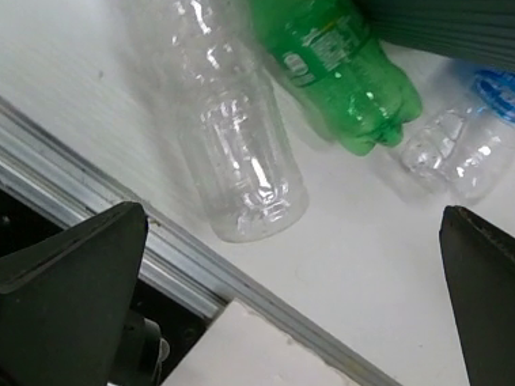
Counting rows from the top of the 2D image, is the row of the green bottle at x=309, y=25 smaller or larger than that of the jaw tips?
smaller
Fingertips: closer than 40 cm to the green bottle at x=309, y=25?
yes
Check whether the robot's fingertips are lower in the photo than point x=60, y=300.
no
